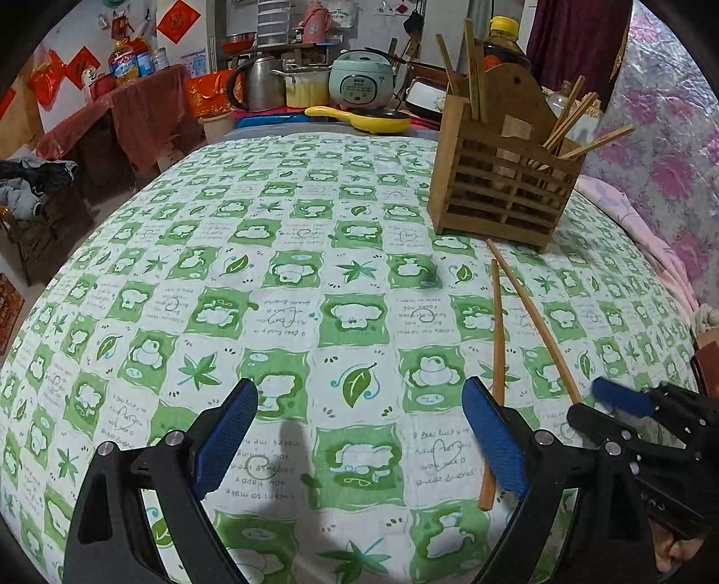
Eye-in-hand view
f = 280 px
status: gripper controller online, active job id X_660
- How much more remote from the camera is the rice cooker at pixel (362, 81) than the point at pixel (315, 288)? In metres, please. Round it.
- approximately 0.44 m
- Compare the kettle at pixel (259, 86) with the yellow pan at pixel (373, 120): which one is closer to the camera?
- the yellow pan
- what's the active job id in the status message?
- the active job id is X_660.
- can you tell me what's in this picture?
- black gripper jaws with blue pads reach over a cloth-covered table with chopsticks and a wooden utensil holder, with kitchen items in the background.
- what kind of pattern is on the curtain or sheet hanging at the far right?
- it has pink and purple flowers on a pale, silvery background.
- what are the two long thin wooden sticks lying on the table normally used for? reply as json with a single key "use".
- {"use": "picking up food when eating or cooking"}
